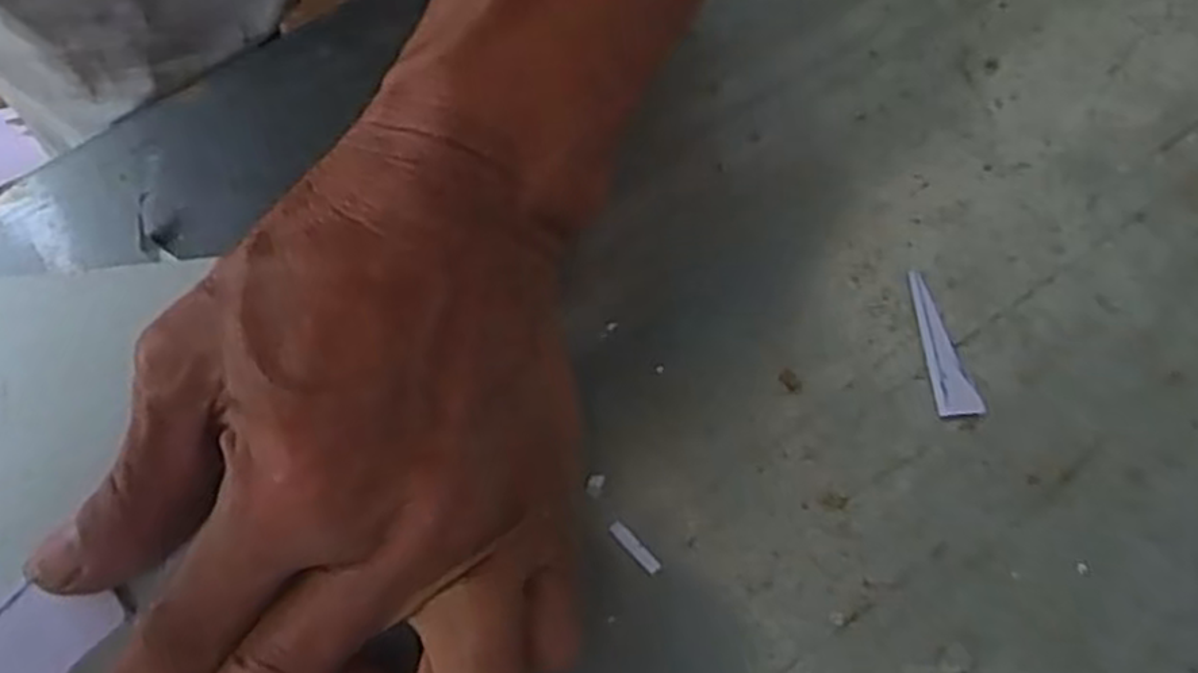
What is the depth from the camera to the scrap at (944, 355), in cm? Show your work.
Opposite edges: (909, 270), (980, 415)
Real span across the line of sight ≈ 4.2 cm
Apparent span = √((980 − 909)² + (415 − 270)²) = 161 px
Focal length ≈ 1000 px
Depth = focal length × real span / apparent span = 1000 × 4.2 / 161 = 26.1 cm
